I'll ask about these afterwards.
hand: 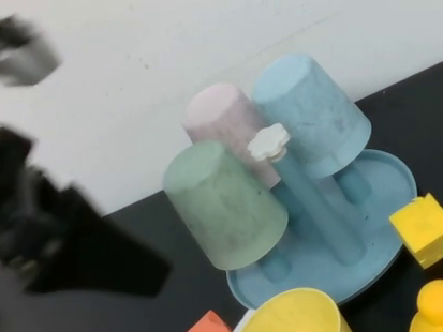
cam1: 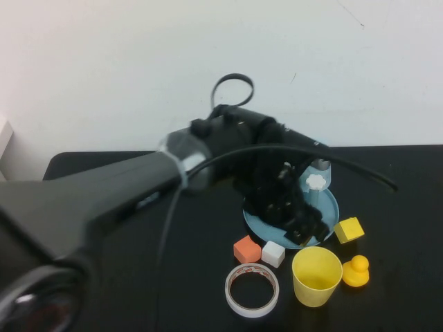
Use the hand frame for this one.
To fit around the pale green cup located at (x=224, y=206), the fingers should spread 5.4 cm.
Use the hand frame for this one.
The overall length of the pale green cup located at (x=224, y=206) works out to 8.6 cm.
